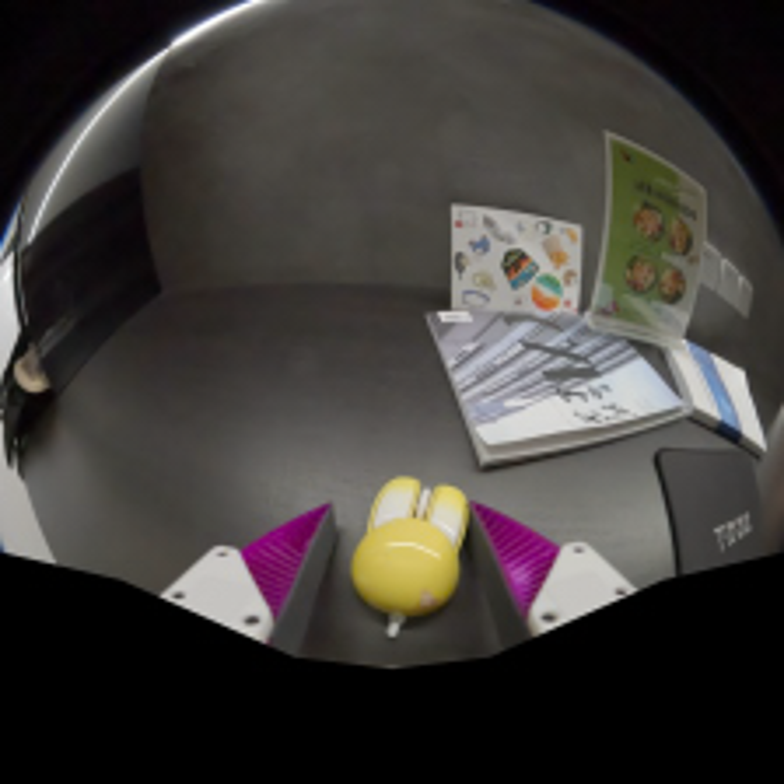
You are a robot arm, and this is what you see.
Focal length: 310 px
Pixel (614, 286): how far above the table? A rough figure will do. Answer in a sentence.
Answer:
Its height is 86 mm.
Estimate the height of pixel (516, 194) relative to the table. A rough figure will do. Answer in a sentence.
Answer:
It's 176 mm up.
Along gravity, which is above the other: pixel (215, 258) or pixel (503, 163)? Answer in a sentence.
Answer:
Pixel (503, 163) is higher.
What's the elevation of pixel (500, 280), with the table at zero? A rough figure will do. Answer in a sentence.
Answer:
Its height is 51 mm.
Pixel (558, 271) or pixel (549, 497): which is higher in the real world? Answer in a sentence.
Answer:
Pixel (558, 271) is higher.
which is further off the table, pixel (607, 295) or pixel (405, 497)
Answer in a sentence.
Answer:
It's pixel (607, 295).
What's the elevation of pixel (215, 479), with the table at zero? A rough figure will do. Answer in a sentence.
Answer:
Its height is 0 mm.
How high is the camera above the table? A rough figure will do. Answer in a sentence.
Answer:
The camera is at 200 mm.
